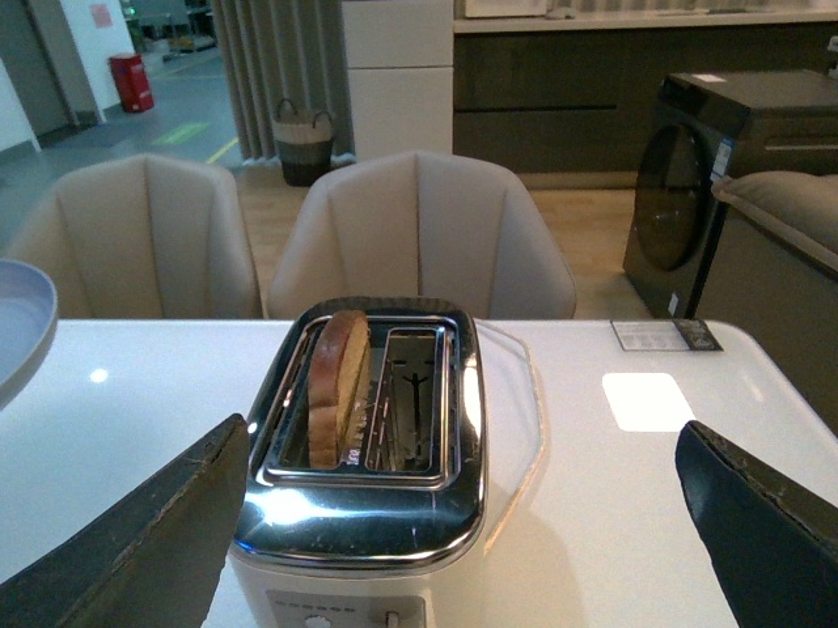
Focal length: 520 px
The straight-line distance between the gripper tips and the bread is 22.2 cm.
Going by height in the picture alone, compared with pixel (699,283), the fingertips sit lower.
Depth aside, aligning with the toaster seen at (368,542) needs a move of 3.3 cm to the left and 15.4 cm down.
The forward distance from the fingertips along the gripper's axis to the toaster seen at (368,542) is 9.1 cm.
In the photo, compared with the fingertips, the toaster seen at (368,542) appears lower.
